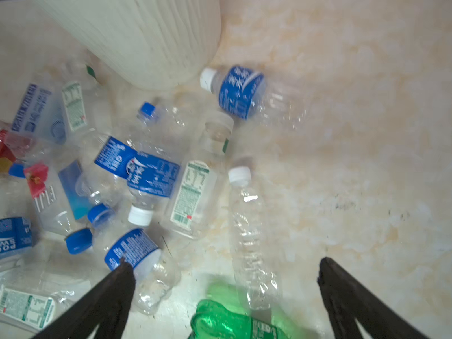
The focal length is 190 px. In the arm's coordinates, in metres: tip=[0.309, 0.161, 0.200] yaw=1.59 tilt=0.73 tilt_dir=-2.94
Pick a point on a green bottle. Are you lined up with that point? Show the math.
Green bottle: pixel (213, 323)
Spot straight below the gripper: (244, 232)
Gap right in the picture ~ -0.037 m
Gap up in the picture ~ -0.093 m
Picture right, in the arm's axes = (cos(yaw), sin(yaw)) = (cos(1.59), sin(1.59)) = (-0.019, 1.000)
Picture up, in the arm's axes = (-sin(yaw), cos(yaw)) = (-1.000, -0.019)
Move = gap right * picture right + gap up * picture up = -0.037 * (-0.019, 1.000) + (-0.093) * (-1.000, -0.019) = (0.094, -0.035) m
Goal = tip + move = (0.309, 0.161) + (0.094, -0.035) = (0.403, 0.126) m
Distance to move = sqrt(0.094**2 + (-0.035)**2) = 0.100 m
Lined up (within 0.02 m)? 0.100 >= 0.02, so no
